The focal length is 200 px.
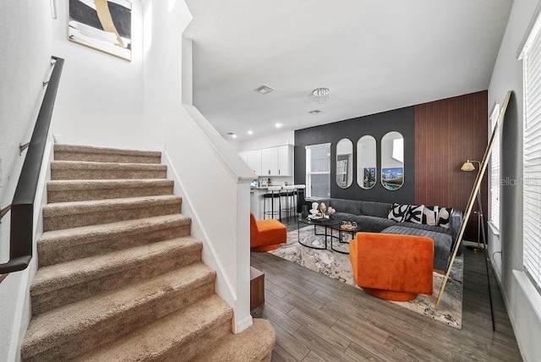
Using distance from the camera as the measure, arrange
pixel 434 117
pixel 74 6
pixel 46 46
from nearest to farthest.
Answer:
pixel 46 46 → pixel 74 6 → pixel 434 117

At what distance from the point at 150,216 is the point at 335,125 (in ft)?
17.4

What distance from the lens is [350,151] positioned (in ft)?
18.1

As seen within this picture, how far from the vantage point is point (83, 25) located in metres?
3.10

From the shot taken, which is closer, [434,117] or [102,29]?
[102,29]

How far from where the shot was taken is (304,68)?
2.96 m

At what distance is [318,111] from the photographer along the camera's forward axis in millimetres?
4902

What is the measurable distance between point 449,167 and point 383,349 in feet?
13.2

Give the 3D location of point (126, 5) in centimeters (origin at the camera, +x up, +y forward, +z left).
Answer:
(288, 333, 237)

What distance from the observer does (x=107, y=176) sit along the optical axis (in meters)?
2.09

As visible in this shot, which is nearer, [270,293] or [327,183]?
[270,293]

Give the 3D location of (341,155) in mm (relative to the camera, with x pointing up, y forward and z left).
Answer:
(729, 5738, -1996)

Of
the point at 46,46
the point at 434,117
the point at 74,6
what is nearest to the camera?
the point at 46,46

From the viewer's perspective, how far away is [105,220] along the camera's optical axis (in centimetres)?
169

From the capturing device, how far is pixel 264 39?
2379mm

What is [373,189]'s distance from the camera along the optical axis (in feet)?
16.9

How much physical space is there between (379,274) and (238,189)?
179 cm

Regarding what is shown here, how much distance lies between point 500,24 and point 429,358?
10.4 ft

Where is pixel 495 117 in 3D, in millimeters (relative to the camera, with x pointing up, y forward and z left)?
(878, 2830, -3142)

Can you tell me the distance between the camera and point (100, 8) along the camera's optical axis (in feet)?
10.5

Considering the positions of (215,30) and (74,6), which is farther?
(74,6)

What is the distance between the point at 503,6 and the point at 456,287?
114 inches

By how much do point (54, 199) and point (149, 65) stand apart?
2.59 metres
